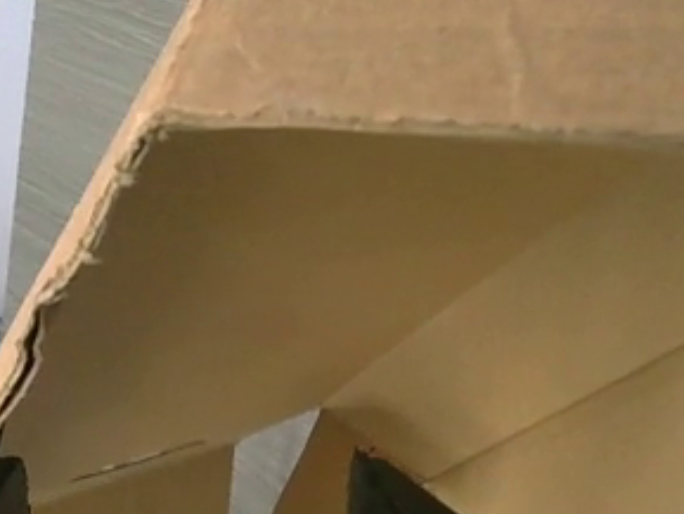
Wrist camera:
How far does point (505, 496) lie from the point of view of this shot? Around 37.5 cm.
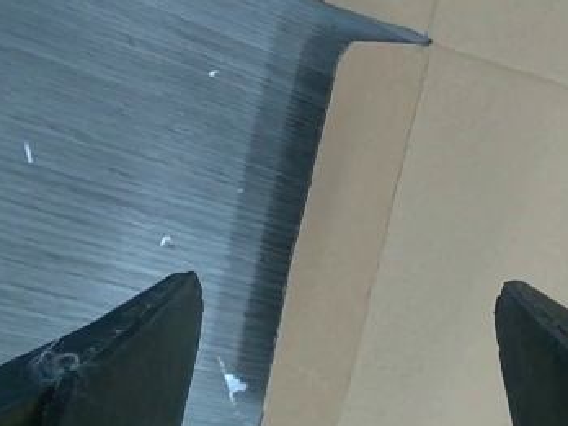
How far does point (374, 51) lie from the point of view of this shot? Around 25.1 cm.
